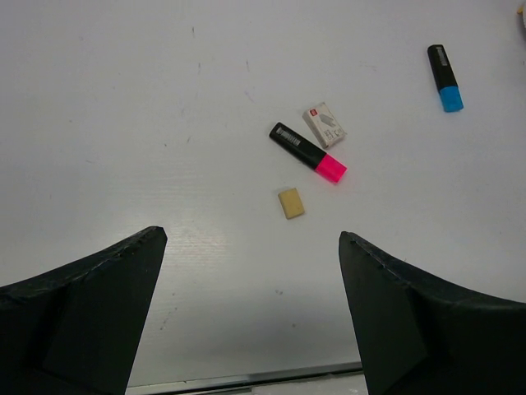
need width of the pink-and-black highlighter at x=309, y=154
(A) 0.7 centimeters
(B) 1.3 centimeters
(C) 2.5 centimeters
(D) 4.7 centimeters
(C)
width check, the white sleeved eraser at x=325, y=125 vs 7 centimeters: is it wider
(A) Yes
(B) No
(B)
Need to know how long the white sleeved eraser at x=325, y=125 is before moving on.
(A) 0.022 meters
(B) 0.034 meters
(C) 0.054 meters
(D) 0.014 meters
(C)
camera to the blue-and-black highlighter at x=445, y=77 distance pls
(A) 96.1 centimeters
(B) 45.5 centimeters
(B)
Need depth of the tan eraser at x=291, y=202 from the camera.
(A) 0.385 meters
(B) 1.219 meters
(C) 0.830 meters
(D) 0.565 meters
(A)
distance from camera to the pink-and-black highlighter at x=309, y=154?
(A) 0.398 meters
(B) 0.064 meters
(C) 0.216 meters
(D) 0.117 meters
(A)
